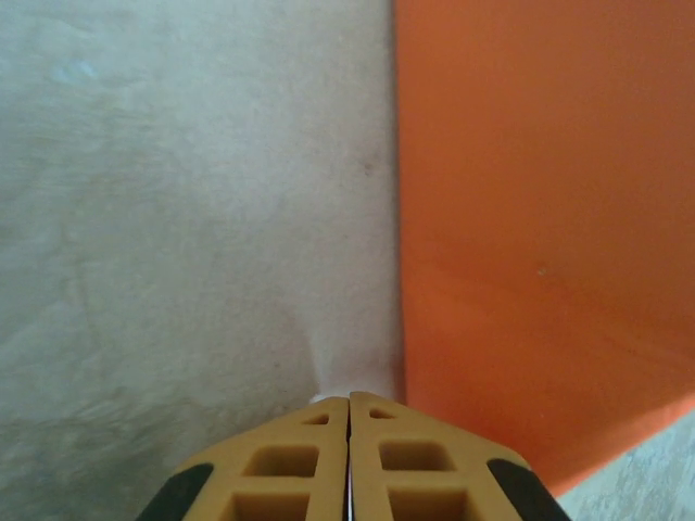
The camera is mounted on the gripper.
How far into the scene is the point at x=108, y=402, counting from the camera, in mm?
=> around 76mm
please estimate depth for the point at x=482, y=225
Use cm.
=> around 9cm
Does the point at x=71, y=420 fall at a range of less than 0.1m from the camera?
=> yes
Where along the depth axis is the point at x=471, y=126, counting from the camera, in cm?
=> around 9cm
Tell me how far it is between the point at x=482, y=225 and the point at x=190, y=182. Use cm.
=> around 6cm
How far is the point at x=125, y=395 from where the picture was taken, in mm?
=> around 78mm
